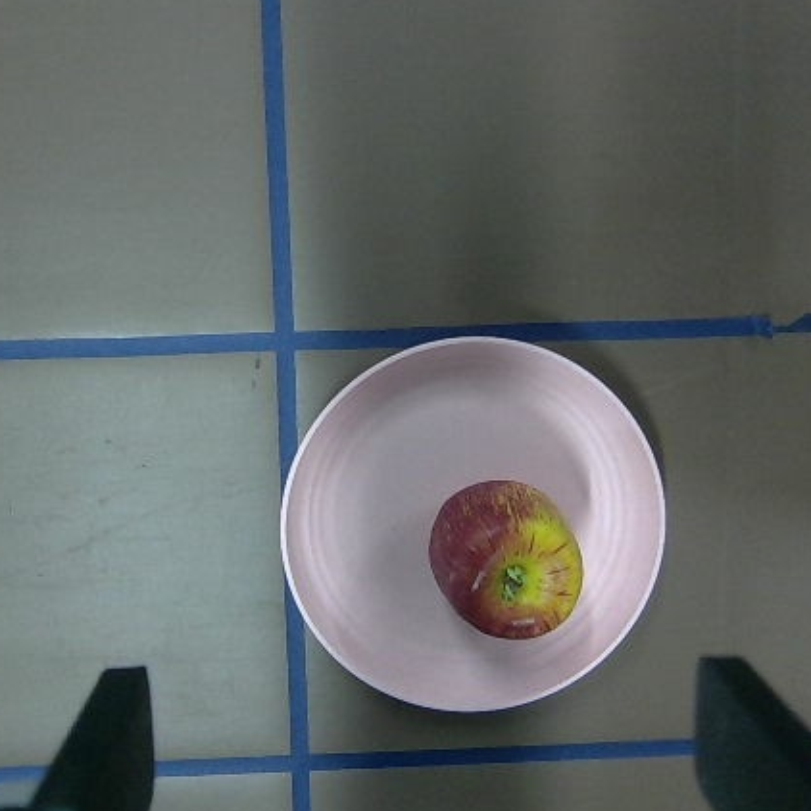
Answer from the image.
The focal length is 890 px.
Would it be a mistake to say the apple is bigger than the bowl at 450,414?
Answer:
yes
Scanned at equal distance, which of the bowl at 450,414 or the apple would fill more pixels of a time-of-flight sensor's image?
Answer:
the bowl
